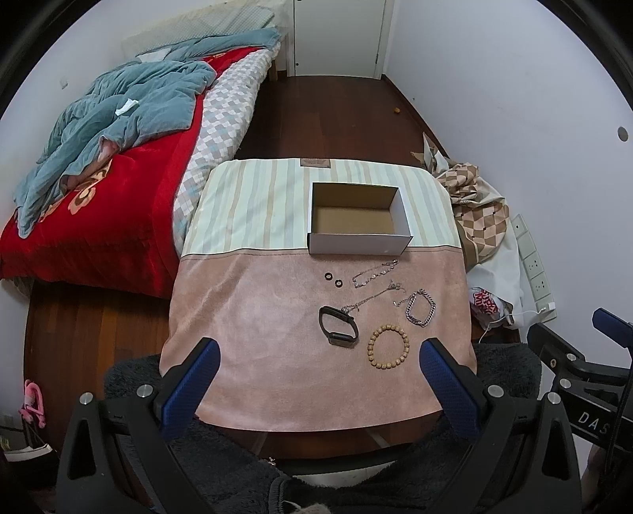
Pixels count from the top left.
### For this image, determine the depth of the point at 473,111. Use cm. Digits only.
85.0

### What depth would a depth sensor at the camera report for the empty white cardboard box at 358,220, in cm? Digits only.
48.9

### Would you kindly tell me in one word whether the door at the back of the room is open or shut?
Shut

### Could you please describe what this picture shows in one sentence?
A bedroom is seen from above a small covered table holding a box, bracelets, small rings and a black wristband, with a bed in red and blue bedding to the left and black gripper parts in the foreground.

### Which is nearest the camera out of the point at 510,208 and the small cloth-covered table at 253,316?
small cloth-covered table at 253,316

